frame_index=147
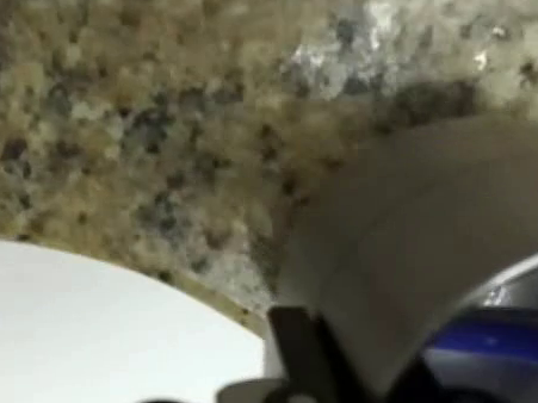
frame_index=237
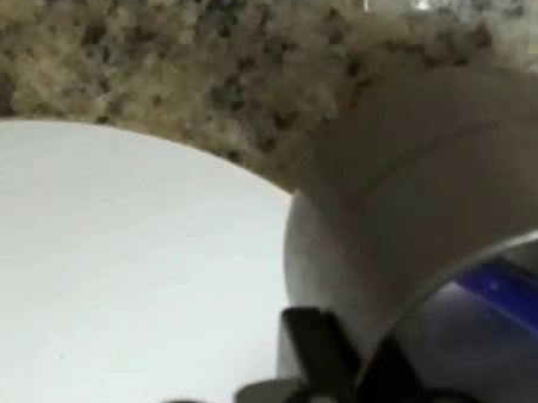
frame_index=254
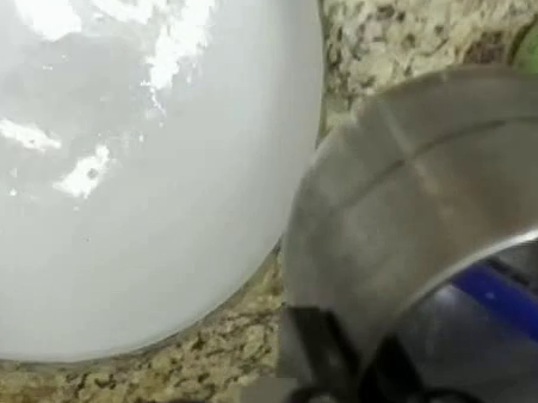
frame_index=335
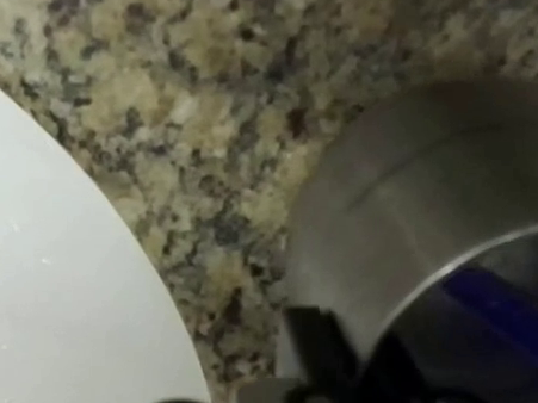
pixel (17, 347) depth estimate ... 27 cm
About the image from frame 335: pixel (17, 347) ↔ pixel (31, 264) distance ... 3 cm
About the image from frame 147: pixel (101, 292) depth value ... 24 cm
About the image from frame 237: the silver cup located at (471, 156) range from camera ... 16 cm
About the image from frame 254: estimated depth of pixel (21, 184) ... 48 cm
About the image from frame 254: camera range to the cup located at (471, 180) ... 16 cm
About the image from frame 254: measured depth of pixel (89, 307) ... 50 cm
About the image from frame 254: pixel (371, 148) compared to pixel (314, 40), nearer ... Pixel (371, 148)
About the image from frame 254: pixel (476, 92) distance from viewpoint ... 18 cm
